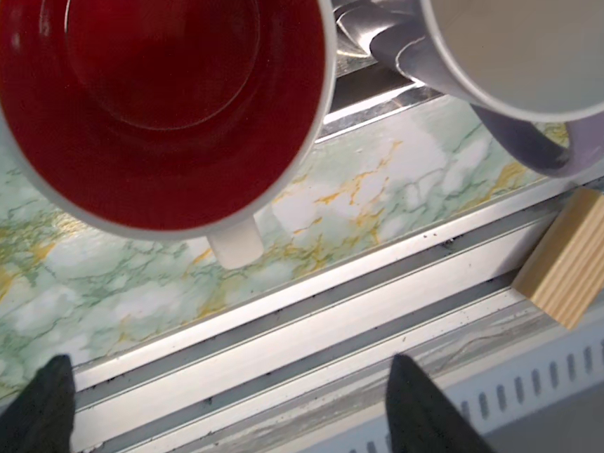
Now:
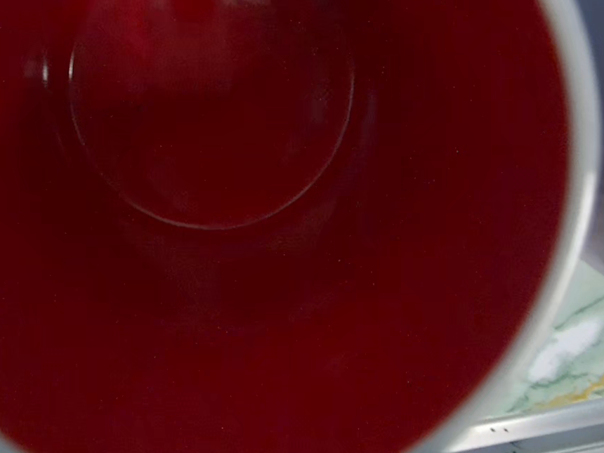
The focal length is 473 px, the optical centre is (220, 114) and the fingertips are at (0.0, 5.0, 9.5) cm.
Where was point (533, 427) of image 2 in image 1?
[456, 228]
